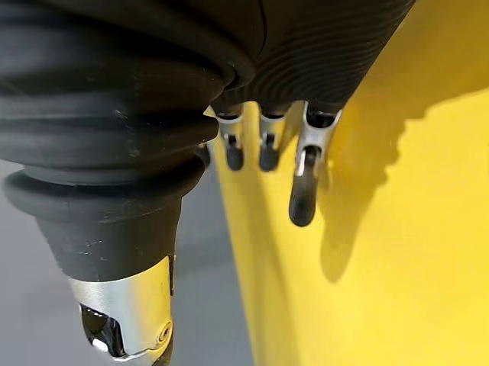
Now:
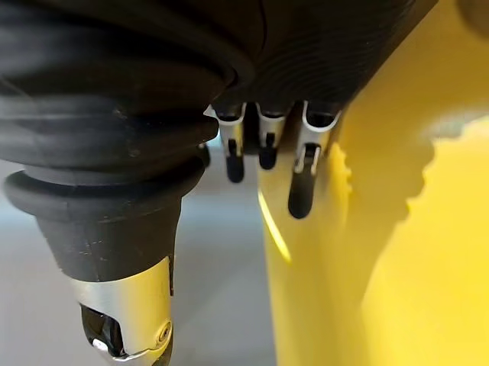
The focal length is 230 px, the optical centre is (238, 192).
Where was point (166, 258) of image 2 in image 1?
on the gripper
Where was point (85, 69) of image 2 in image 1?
on the gripper
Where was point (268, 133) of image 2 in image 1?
on the gripper
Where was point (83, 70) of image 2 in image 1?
on the gripper
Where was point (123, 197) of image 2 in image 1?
on the gripper
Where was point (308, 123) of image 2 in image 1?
on the gripper
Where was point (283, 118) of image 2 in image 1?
on the gripper
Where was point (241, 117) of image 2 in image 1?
on the gripper
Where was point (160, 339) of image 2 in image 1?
on the gripper
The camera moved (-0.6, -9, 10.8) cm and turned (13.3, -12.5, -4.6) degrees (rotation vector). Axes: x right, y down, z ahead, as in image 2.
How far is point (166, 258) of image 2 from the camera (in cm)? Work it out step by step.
In image 1: it moves with the camera, so can't triangulate
Estimated depth ≈ 7.5 cm
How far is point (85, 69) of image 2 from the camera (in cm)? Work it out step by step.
In image 1: it moves with the camera, so can't triangulate
Estimated depth ≈ 3.8 cm
